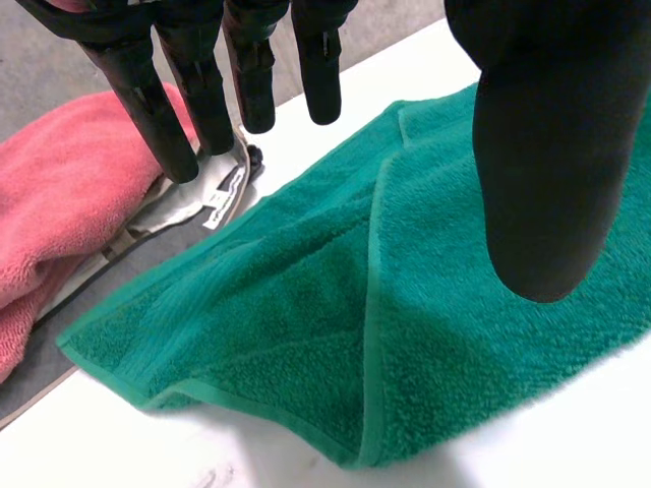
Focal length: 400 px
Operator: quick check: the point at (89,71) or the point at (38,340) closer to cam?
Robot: point at (38,340)
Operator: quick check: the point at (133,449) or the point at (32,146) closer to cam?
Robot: point at (133,449)
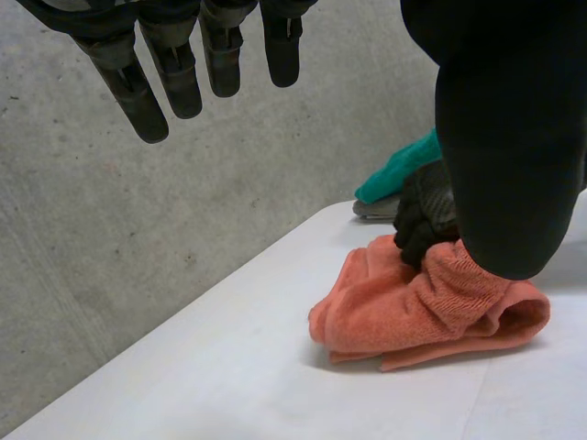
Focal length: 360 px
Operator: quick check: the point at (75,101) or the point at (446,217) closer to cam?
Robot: point at (446,217)
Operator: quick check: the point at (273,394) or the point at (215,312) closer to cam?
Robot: point at (273,394)
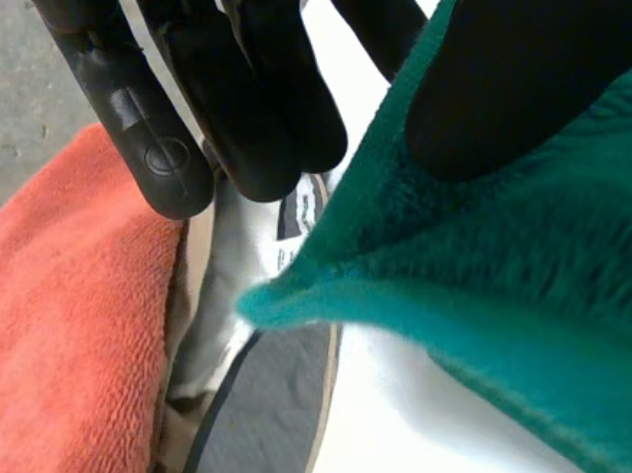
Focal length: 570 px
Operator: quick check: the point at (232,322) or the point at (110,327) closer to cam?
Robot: point at (110,327)
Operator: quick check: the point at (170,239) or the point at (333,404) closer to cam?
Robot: point at (333,404)
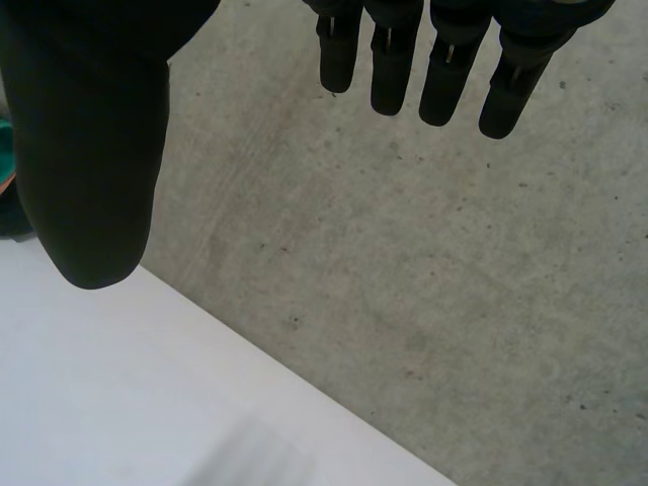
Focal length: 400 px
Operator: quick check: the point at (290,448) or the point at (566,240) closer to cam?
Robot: point at (290,448)
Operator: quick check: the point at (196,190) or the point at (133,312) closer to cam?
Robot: point at (133,312)
